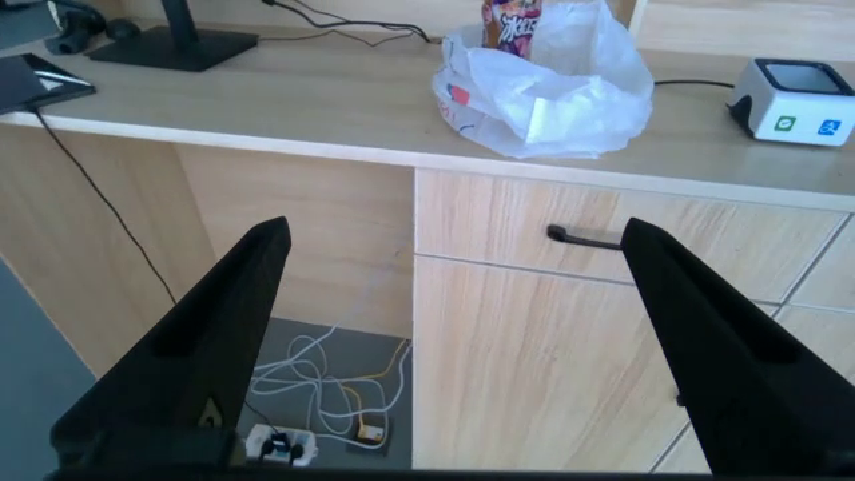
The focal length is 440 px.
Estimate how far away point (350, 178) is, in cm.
106.3
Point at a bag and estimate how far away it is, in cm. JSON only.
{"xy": [561, 87], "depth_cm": 40.3}
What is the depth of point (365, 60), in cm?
73.5
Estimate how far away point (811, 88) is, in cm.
50.1
